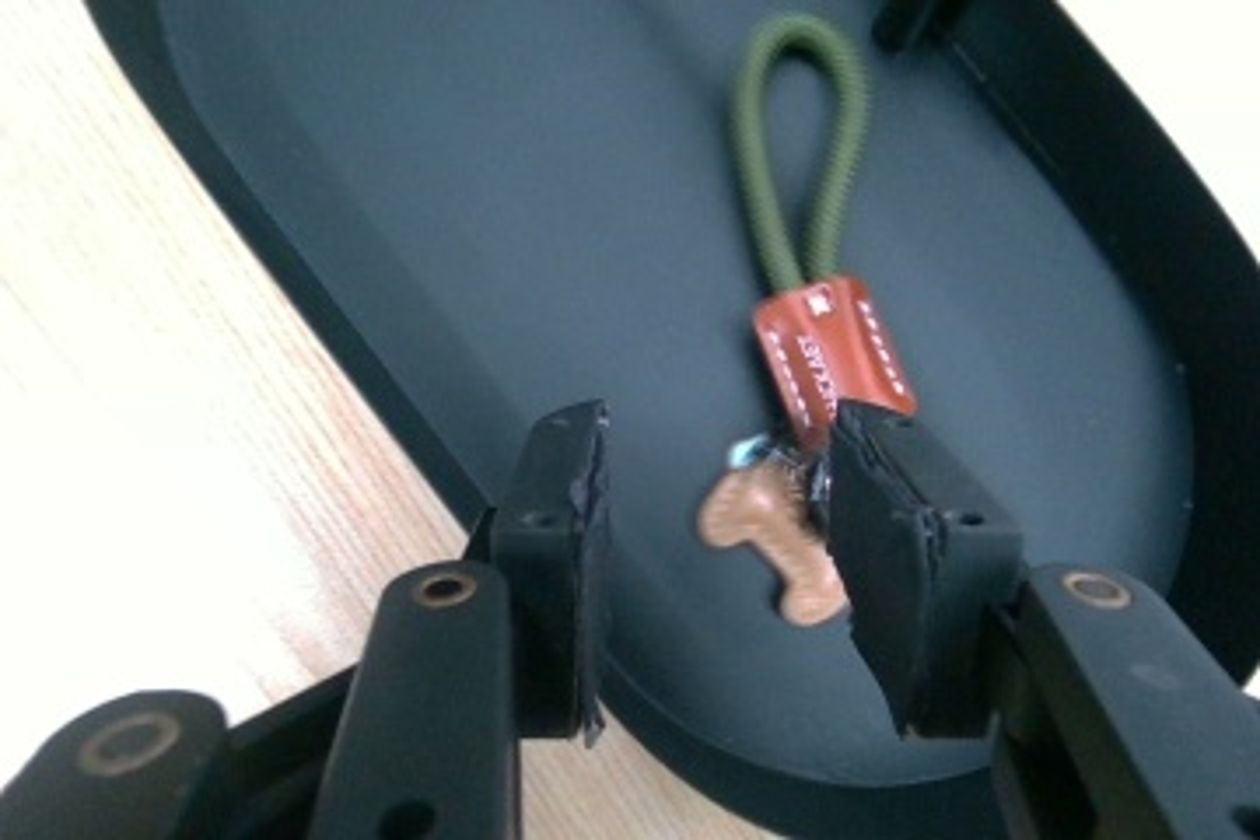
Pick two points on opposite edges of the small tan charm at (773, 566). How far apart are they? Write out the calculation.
Physical size ≈ 3.6 cm
Endpoints: (736, 471), (797, 624)
Size in the image = √((797 − 736)² + (624 − 471)²) = 165 px
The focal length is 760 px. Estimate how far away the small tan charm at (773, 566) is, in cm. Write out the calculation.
Depth = focal length × physical size / size in the image = 760 × 3.6 / 165 = 16.6 cm
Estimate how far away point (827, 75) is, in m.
0.178
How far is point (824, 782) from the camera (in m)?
0.164
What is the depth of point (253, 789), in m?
0.059
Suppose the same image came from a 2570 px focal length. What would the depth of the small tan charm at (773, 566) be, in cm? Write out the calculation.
Depth = focal length × physical size / size in the image = 2570 × 3.6 / 165 = 56.1 cm
